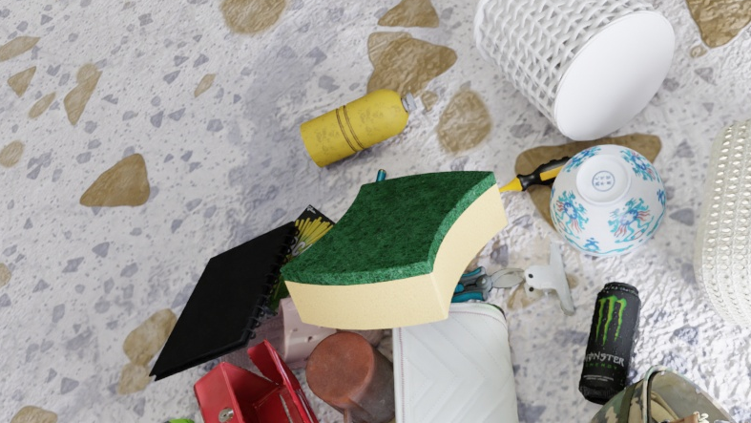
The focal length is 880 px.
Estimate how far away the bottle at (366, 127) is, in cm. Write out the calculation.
Opposite edges: (306, 149), (415, 99)
Real size across the view ~ 17.3 cm
Size in pixels = sqrt((415 - 306)**2 + (149 - 99)**2) = 120 px
Depth = focal length * real size / size in pixels = 880 * 17.3 / 120 = 126.9 cm
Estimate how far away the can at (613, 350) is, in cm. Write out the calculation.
Opposite edges: (622, 282), (599, 404)
Real size across the view ~ 14.1 cm
Size in pixels = sqrt((622 - 599)**2 + (404 - 282)**2) = 124 px
Depth = focal length * real size / size in pixels = 880 * 14.1 / 124 = 100.1 cm
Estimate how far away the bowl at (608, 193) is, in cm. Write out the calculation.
Opposite edges: (550, 200), (666, 200)
Real size across the view ~ 14.1 cm
Size in pixels = 666 - 550 = 116 px
Depth = focal length * real size / size in pixels = 880 * 14.1 / 116 = 107.0 cm
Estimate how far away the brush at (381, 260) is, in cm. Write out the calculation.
Opposite edges: (282, 268), (491, 238)
Real size across the view ~ 25.7 cm
Size in pixels = sqrt((491 - 282)**2 + (268 - 238)**2) = 211 px
Depth = focal length * real size / size in pixels = 880 * 25.7 / 211 = 107.2 cm
